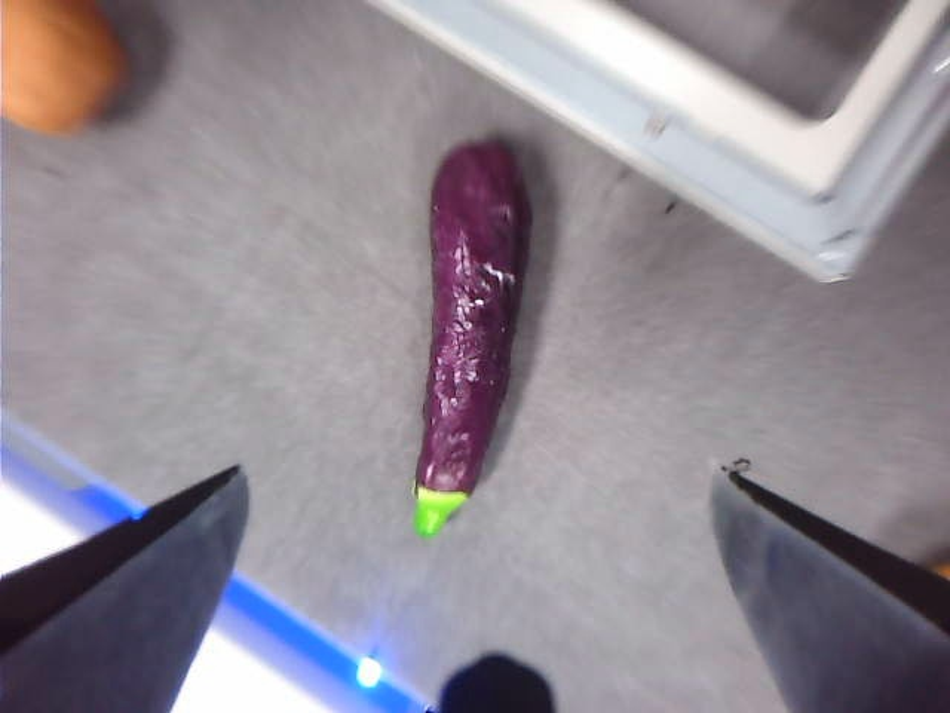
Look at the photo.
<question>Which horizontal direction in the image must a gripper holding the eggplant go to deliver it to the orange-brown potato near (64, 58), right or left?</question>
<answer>left</answer>
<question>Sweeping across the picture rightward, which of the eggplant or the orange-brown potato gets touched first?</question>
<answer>the orange-brown potato</answer>
